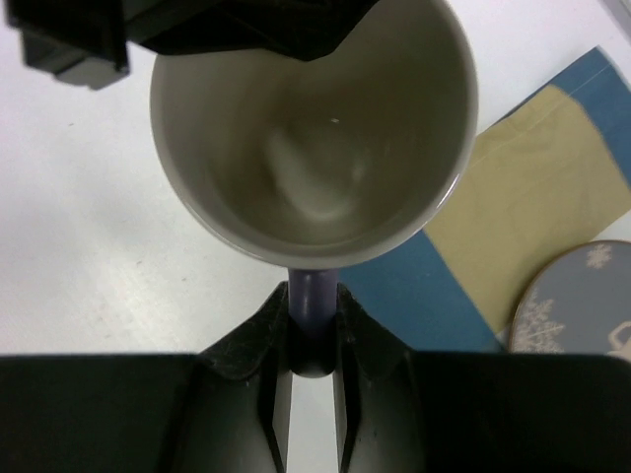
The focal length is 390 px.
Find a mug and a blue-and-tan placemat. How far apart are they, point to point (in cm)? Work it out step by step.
Mug: at (380, 112), depth ~ 13.3 cm
Blue-and-tan placemat: at (544, 184), depth ~ 36.2 cm
Difference in the image plane ~ 19.5 cm
Depth difference = 36.2 - 13.3 = 22.9 cm
Distance = sqrt(difference in the image plane**2 + depth difference**2) = sqrt(19.5**2 + 22.9**2) = 30.1 cm
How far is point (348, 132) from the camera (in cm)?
14.9
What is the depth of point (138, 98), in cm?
33.0
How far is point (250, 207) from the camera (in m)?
0.132
